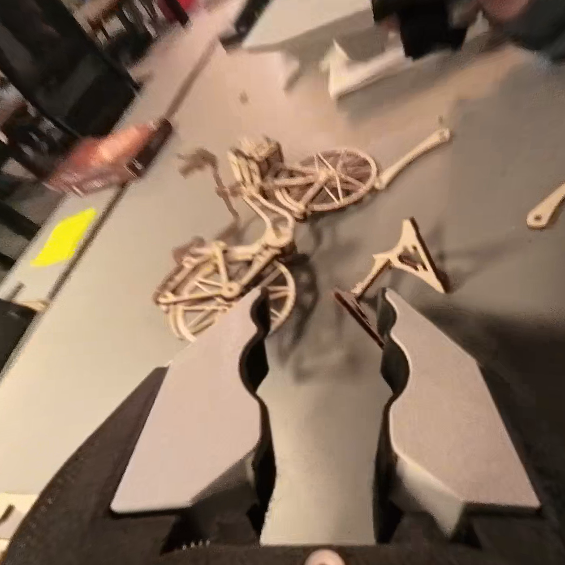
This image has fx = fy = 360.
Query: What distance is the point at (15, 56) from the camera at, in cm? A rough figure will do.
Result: 183 centimetres
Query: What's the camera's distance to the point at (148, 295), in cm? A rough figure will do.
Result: 32 centimetres
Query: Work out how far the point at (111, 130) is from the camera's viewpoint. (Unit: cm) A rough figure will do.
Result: 213 centimetres
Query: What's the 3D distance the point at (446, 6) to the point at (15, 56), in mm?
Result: 2166 millimetres
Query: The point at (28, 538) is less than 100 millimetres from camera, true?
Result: yes
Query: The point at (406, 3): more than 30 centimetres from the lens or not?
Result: no
